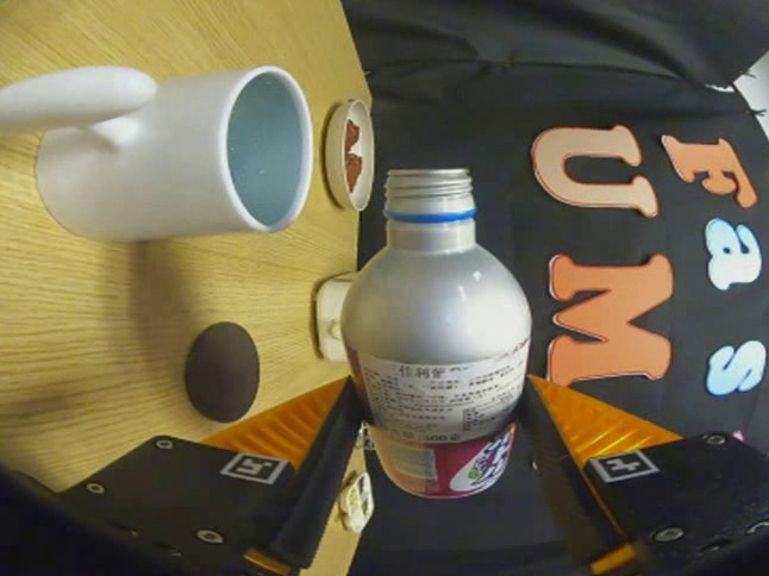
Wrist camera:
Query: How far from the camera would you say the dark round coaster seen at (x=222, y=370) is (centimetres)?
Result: Approximately 25.7 centimetres.
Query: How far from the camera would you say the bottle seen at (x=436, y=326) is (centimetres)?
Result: Approximately 10.4 centimetres.
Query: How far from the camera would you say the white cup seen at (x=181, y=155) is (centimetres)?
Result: Approximately 11.2 centimetres.
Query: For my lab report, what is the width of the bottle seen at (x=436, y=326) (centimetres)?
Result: Best guess: 5.9 centimetres.
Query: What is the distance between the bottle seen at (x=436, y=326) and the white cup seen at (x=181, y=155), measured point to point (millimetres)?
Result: Somewhere around 107 millimetres.
